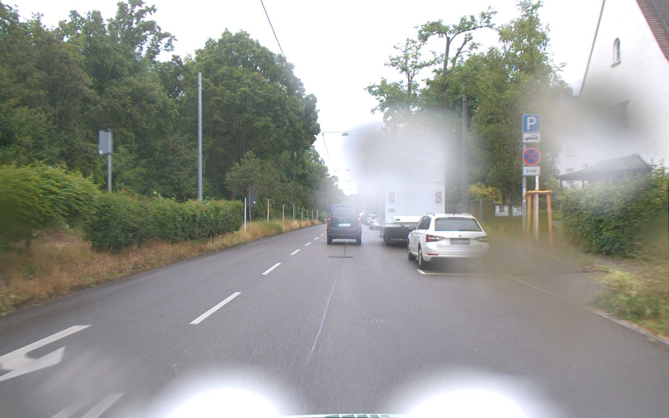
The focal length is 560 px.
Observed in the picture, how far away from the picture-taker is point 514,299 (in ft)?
32.8

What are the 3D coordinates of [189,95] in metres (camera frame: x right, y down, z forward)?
(-15.09, -10.53, 56.30)

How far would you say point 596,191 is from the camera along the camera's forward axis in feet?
62.8

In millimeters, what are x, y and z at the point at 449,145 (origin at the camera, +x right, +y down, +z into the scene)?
(9723, -5070, 49858)

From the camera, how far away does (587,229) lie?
18947 mm

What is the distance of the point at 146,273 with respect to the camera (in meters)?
14.5

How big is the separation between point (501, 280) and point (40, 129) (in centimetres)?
1895

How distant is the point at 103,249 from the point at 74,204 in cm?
299

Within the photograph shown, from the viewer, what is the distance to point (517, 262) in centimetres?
1385

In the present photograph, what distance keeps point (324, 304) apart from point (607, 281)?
4475 mm

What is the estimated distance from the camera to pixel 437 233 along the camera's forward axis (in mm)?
14480

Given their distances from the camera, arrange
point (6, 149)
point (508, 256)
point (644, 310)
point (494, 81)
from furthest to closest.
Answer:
1. point (494, 81)
2. point (6, 149)
3. point (508, 256)
4. point (644, 310)

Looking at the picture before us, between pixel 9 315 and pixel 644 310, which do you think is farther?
pixel 9 315

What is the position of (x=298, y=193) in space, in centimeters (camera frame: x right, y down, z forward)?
(-442, -123, 5944)

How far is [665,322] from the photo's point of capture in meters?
7.23

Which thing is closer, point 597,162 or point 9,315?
point 9,315

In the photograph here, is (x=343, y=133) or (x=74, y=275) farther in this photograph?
(x=343, y=133)

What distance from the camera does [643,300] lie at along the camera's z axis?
794 centimetres

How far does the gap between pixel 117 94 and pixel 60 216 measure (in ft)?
84.8

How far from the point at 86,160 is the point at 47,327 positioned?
23989 mm

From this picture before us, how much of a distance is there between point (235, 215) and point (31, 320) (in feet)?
61.5

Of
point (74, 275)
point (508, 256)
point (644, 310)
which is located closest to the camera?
point (644, 310)

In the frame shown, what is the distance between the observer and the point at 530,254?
13.7 m
